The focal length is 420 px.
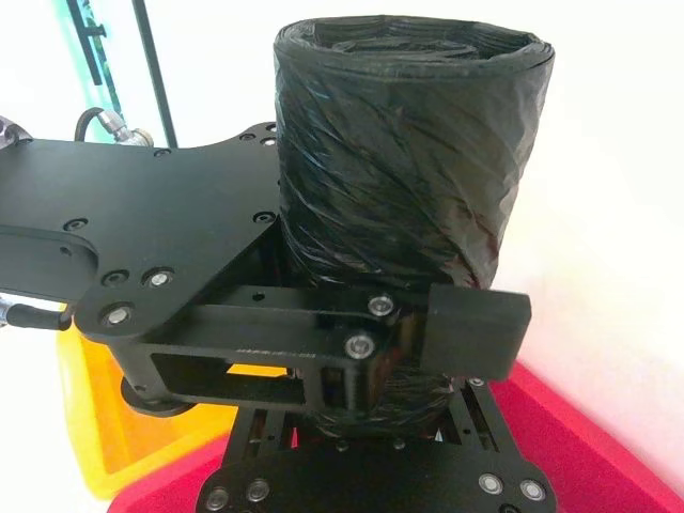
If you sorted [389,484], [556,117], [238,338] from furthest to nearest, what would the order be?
1. [556,117]
2. [389,484]
3. [238,338]

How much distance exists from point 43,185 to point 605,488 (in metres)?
0.286

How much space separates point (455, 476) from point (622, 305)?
15.8cm

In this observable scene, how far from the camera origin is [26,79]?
1.200 metres

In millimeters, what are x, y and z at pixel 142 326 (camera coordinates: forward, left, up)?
(80, 38, -13)

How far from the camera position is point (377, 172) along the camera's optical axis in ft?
0.251

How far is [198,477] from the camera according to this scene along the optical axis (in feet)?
0.736

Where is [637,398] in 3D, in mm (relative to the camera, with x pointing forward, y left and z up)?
(217, -153, -74)

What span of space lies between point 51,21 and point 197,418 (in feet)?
4.555

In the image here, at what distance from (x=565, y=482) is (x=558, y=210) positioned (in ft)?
0.521

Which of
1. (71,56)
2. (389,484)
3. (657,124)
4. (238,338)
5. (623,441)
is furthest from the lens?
(71,56)

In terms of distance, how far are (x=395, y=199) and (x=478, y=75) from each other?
0.025 meters

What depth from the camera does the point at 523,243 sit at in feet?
0.809

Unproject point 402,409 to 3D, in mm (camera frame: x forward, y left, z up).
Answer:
(117, -16, -43)

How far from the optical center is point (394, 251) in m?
0.087

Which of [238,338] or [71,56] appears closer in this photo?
[238,338]

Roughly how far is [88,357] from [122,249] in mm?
254

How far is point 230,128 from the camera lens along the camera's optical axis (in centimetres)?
55.4

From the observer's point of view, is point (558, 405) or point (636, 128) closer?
point (636, 128)

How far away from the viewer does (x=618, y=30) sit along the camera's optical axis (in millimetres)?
168

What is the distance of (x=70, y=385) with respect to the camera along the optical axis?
0.263 metres

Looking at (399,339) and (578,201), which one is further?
(578,201)

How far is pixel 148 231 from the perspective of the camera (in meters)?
0.091
